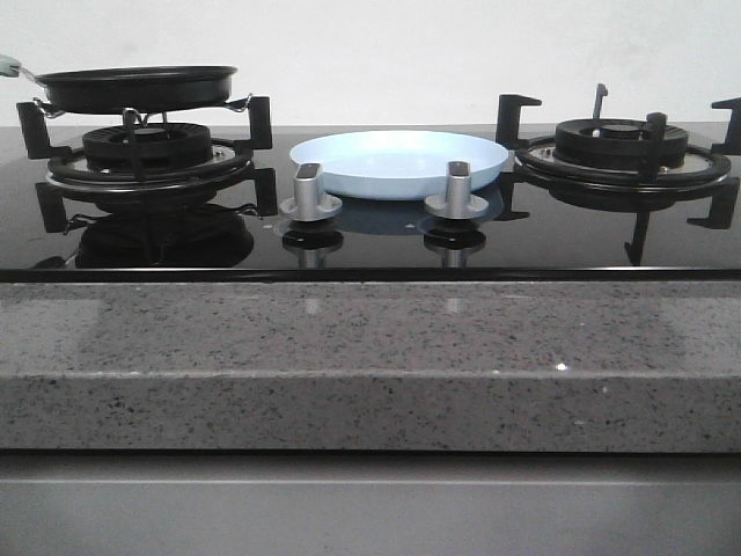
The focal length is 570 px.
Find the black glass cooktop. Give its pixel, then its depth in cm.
(375, 240), 86.1 cm
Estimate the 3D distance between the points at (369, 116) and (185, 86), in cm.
36.9
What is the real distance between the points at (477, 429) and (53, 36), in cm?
79.7
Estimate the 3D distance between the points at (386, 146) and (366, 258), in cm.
31.9
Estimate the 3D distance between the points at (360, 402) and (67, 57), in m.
0.748
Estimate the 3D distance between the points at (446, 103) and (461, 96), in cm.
2.2
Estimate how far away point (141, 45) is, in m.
0.759
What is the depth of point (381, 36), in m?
0.747
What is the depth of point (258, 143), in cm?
54.6
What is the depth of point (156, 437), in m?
0.247
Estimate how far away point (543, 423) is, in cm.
24.1
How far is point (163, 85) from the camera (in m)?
0.441
